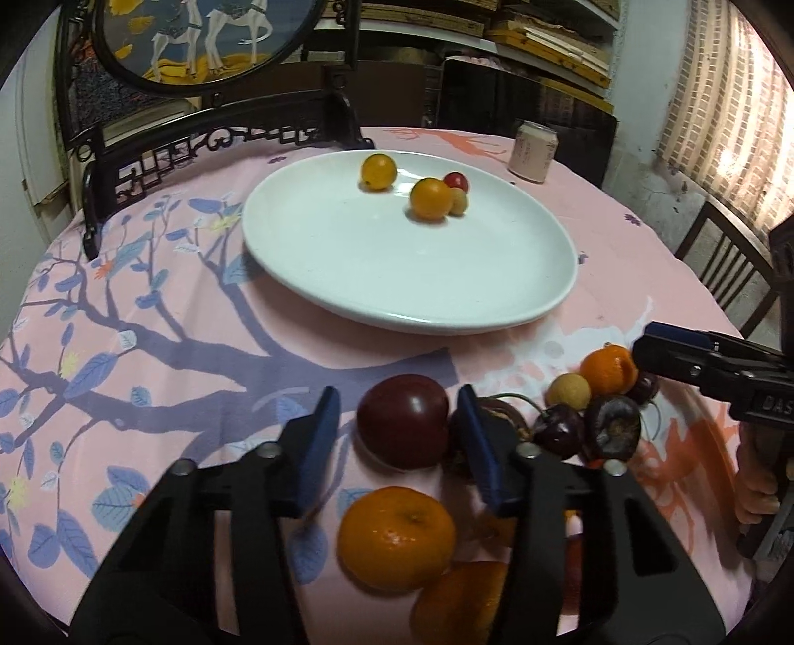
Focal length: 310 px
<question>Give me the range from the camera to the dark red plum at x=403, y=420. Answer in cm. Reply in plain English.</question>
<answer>The dark red plum at x=403, y=420 lies at roughly 10.4 cm from the camera.</answer>
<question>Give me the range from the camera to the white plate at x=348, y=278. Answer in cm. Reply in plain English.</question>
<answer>The white plate at x=348, y=278 lies at roughly 19.0 cm from the camera.</answer>
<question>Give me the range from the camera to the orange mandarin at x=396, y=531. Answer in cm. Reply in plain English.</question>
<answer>The orange mandarin at x=396, y=531 lies at roughly 7.6 cm from the camera.</answer>
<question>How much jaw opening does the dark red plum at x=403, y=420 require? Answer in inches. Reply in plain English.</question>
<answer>The dark red plum at x=403, y=420 has a width of 1.4 in.</answer>
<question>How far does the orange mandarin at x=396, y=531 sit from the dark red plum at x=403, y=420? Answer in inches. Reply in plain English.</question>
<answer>The direct distance between the dark red plum at x=403, y=420 and the orange mandarin at x=396, y=531 works out to 1.6 in.</answer>
